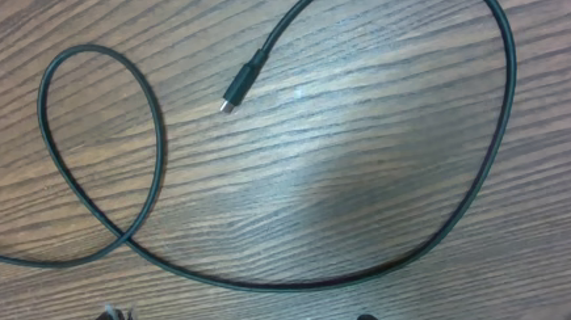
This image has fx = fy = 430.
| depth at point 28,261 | 0.278 m. |
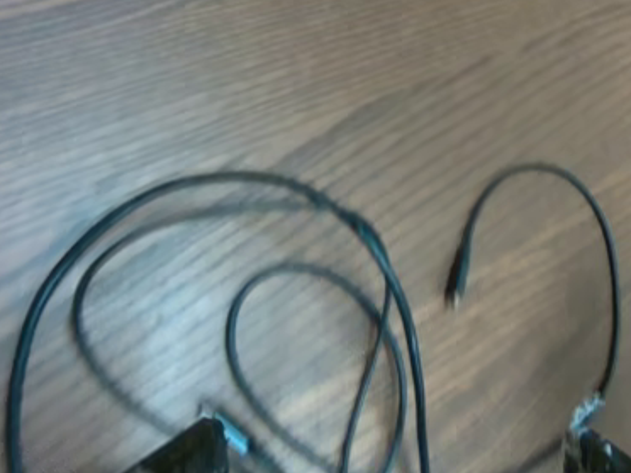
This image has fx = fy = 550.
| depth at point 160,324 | 0.265 m. |
